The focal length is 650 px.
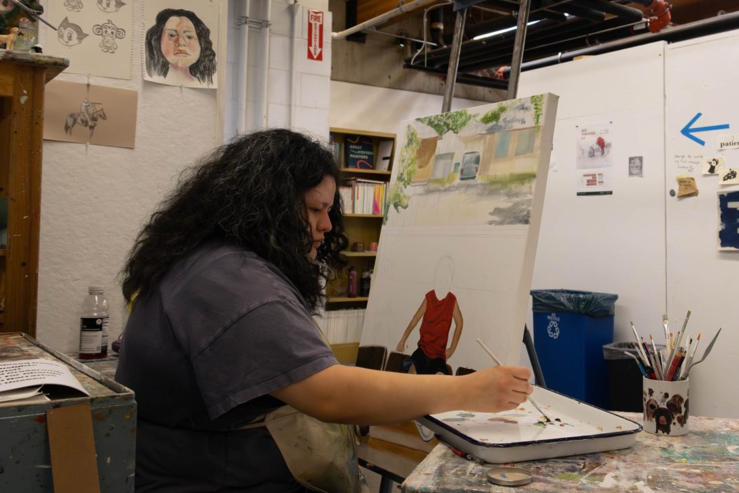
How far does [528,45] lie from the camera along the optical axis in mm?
5446

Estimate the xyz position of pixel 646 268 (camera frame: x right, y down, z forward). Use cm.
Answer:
(137, 11, 323)

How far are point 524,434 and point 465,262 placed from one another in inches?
31.7

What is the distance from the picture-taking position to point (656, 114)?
3.17m

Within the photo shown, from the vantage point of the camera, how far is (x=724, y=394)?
2.93 meters

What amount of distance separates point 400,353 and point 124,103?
1.31 m

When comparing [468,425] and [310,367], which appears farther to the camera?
[468,425]

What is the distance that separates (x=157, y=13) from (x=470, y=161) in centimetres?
127

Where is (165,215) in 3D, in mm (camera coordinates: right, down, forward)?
(-420, -64, 1341)

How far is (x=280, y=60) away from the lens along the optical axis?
387 centimetres

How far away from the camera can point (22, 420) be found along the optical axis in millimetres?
844

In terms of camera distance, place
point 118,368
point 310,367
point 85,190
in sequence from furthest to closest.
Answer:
point 85,190 > point 118,368 > point 310,367

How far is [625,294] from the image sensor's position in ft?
10.9

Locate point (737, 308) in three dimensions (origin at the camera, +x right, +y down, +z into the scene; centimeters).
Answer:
(163, 27, 289)

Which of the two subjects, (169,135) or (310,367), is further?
(169,135)

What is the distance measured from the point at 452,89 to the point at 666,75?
124 centimetres

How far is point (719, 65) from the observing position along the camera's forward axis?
2.94 meters

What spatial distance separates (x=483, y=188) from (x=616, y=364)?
5.10 feet

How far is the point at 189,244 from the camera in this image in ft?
4.02

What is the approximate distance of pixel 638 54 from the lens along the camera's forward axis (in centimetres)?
324

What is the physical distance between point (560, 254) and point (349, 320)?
245 cm

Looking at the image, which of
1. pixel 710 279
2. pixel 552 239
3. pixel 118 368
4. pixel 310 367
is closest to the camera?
pixel 310 367
